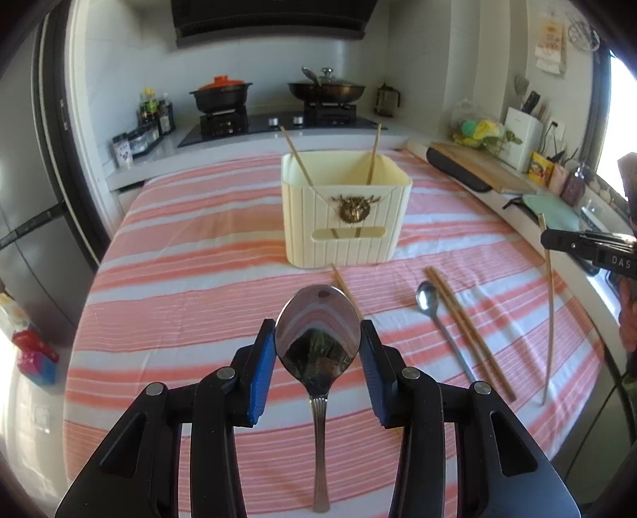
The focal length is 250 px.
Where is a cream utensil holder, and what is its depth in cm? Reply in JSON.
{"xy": [319, 240], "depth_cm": 31.2}
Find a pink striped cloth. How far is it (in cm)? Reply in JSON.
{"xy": [193, 270], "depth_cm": 32.9}
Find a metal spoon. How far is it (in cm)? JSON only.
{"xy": [317, 335], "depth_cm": 10.3}
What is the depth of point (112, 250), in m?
0.36
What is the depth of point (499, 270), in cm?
34.8
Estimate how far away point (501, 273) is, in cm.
34.3
